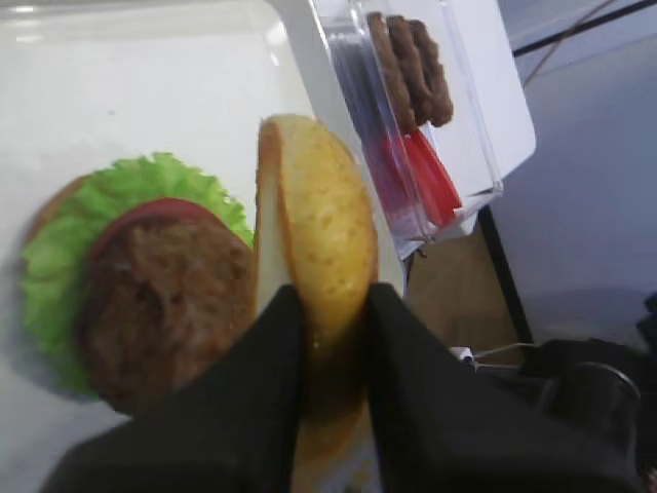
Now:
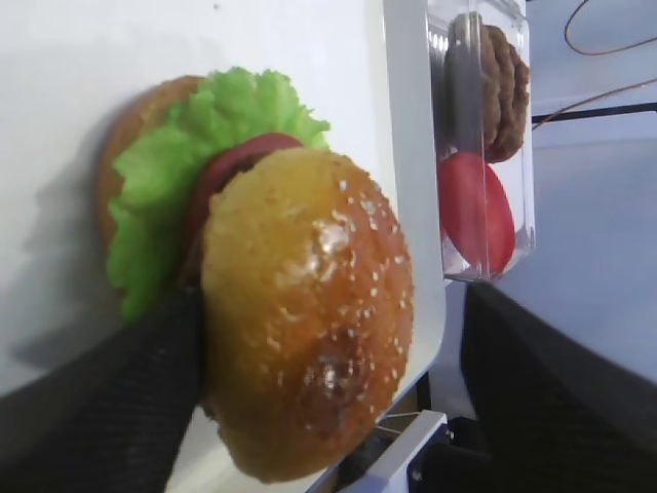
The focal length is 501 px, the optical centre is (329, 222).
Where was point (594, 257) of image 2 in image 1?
out of view
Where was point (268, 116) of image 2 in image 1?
[157, 184]
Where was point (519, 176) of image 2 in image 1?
[475, 127]
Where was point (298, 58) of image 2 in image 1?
[199, 114]
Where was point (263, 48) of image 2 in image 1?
[163, 120]
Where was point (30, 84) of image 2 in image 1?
out of view
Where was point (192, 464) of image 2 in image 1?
hidden
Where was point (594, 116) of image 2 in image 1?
[618, 13]
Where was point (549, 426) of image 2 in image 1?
on the gripper
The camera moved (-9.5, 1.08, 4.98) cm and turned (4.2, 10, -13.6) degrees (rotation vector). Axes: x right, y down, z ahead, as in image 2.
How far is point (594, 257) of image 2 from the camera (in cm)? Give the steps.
Match in image 1: out of view, so can't triangulate
Depth ≈ 135.5 cm
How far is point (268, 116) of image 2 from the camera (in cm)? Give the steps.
Match in image 1: (157, 184)
Lens distortion: small
Without the rotation = (157, 184) rotated by (-4.2, -10, 13.6) degrees = (65, 166)
Parallax in x = 65 - 268 = -203 px
Pixels from centre = 65 - 329 = -264 px
Depth = (focal length · move right - pixels from centre · move ahead) / parallax = (501 · (-9.5) - (-264) · 4.98) / (-203) = (-4759.5 - (-1314.72)) / (-203) = -3444.78 / (-203) = 17.0 cm
